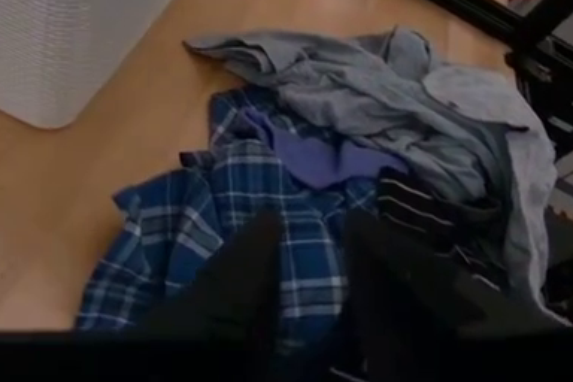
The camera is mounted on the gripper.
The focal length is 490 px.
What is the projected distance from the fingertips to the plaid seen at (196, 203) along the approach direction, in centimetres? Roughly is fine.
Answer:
19 cm
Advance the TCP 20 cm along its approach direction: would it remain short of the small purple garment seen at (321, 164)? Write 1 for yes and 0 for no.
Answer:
1
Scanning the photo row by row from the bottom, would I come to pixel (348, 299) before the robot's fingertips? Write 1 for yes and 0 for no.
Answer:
1
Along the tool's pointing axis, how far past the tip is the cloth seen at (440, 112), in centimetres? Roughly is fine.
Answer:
31 cm
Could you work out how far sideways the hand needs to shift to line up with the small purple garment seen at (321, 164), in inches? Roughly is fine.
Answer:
Right: 1 in
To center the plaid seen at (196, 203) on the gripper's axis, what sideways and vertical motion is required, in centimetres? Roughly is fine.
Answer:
Left: 6 cm and down: 9 cm
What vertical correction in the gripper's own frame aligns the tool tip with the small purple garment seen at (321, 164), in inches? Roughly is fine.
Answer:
Down: 4 in
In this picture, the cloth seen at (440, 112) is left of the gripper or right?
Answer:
Right
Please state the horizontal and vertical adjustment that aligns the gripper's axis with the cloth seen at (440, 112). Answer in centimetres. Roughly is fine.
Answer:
Right: 14 cm and down: 6 cm
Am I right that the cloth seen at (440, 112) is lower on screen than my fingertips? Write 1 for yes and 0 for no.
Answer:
0
